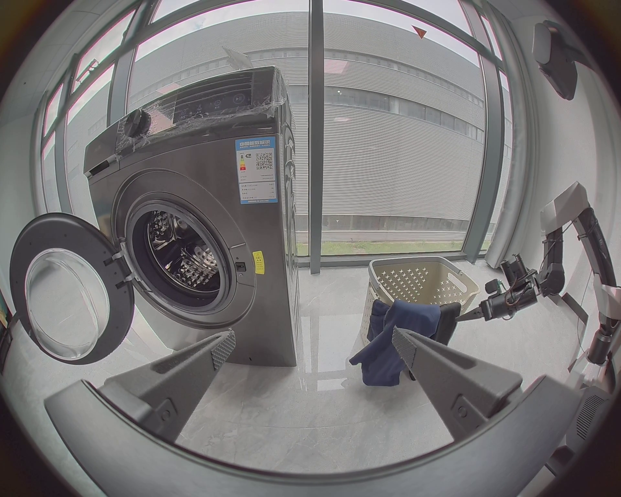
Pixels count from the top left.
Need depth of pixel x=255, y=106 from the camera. 201 mm
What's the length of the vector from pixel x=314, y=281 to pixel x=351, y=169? 755 mm
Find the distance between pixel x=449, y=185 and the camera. 1046 mm
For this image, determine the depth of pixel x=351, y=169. 994 mm
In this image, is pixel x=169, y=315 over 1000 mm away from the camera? Nope
